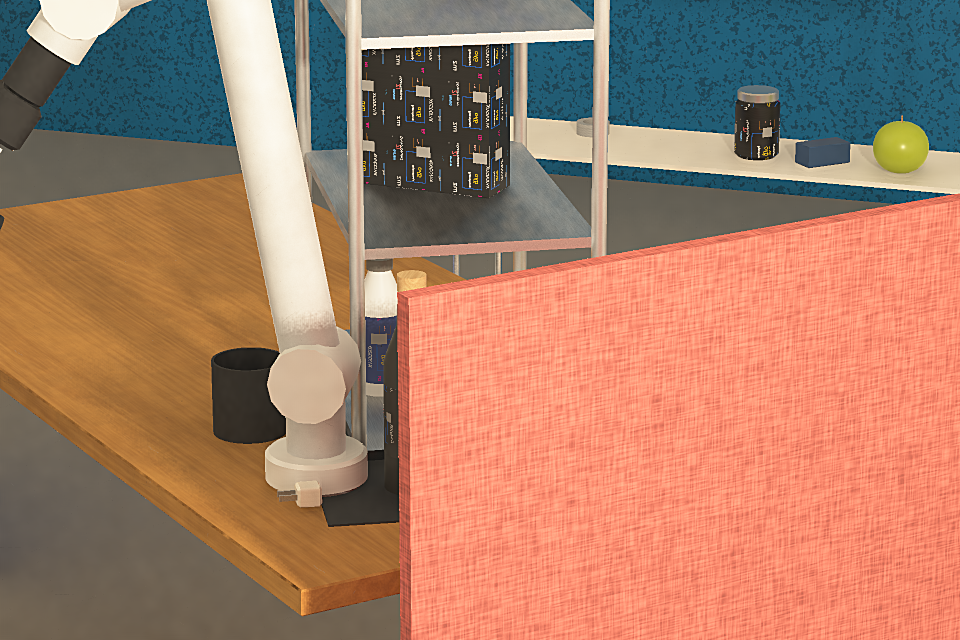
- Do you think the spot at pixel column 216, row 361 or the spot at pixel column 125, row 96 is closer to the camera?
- the spot at pixel column 216, row 361
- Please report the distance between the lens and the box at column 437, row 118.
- approx. 3.19 m
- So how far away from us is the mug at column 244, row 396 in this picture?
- approx. 3.12 m
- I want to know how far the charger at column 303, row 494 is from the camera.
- approx. 2.94 m
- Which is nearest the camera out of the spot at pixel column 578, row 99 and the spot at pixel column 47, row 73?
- the spot at pixel column 47, row 73
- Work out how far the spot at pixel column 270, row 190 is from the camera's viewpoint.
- approx. 2.90 m
